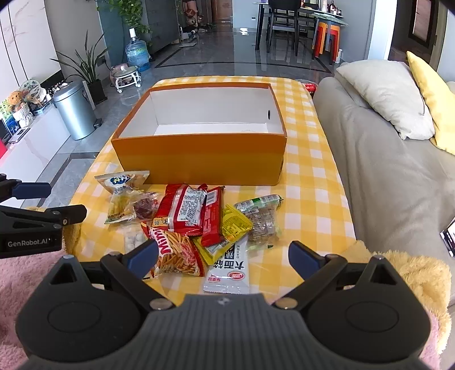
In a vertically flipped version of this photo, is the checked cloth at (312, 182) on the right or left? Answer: right
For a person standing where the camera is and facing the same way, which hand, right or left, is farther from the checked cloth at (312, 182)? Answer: left
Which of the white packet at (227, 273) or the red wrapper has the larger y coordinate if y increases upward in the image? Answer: the red wrapper
